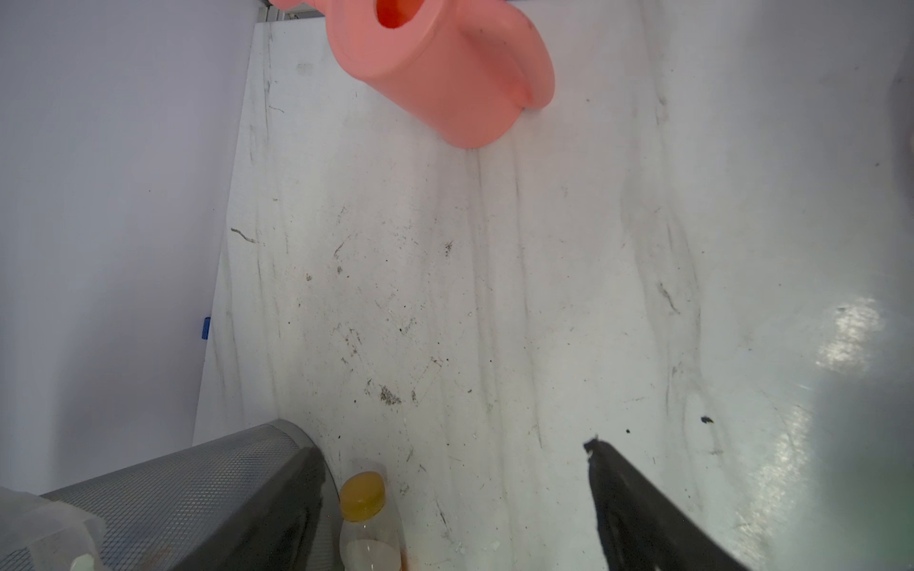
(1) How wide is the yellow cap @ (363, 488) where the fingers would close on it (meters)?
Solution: ~0.039 m
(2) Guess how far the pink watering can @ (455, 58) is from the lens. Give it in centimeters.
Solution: ~17.9 cm
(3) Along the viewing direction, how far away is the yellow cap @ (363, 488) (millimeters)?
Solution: ~294 mm
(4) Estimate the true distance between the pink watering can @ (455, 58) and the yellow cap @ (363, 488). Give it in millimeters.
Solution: ~329 mm
